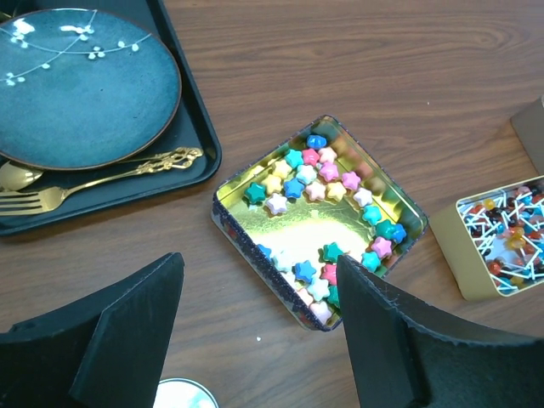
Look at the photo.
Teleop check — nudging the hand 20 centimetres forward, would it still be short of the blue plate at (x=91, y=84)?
yes
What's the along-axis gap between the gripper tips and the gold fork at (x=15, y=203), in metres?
approx. 0.130 metres
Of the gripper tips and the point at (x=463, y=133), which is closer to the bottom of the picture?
the gripper tips
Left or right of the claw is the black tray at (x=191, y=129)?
left
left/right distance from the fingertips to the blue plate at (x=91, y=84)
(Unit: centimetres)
left: 20.0 centimetres
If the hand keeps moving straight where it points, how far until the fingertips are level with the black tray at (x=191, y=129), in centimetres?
approx. 24.5 centimetres
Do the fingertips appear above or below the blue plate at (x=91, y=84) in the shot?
below
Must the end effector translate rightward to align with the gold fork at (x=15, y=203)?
no
